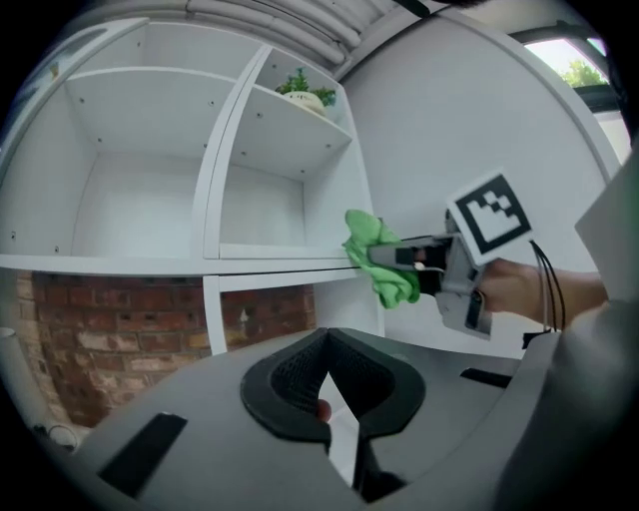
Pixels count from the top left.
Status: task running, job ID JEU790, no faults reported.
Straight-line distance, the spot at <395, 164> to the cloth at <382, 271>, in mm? About 634 mm
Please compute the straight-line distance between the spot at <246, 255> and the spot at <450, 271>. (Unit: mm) About 204 mm
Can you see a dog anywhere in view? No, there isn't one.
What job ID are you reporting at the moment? JEU790
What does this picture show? A hand-held gripper is holding a green cloth against a white shelving unit, with another gripper's black jaws in the foreground.
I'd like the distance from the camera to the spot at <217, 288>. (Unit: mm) About 130 mm
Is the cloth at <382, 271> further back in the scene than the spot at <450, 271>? Yes
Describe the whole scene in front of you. A white shelving unit stands in the room, mostly empty apart from a potted plant on an upper shelf, with red brick visible through its lower openings. On the right, a person's hand holds a gripper device with a black-and-white square marker, and it grasps a green cloth. A pale wall and a window are on the right, and white pipes run along the top.
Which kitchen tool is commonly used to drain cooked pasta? A colander.
